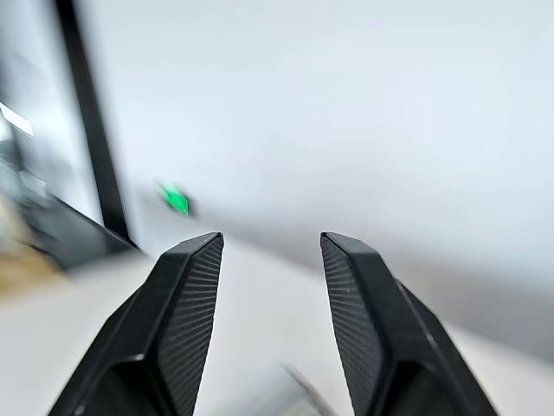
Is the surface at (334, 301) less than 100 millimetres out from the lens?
yes

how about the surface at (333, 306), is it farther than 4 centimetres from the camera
yes

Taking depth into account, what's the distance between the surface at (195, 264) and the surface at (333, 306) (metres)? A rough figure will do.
0.04 metres

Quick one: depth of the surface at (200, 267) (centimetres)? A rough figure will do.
7 centimetres

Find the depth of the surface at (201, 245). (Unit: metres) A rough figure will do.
0.08 metres

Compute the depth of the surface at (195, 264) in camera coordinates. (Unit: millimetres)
71 millimetres

